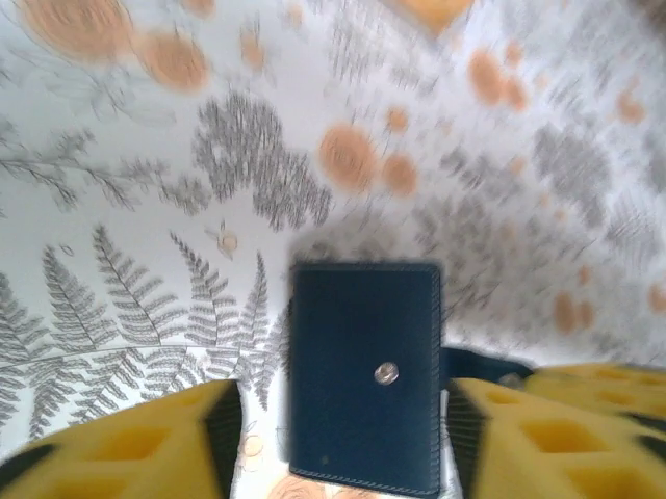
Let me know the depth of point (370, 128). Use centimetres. 26
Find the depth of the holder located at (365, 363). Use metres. 0.19
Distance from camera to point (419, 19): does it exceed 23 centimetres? yes
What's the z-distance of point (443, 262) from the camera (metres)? 0.28
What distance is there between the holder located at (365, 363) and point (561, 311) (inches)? 10
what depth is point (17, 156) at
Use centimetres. 16
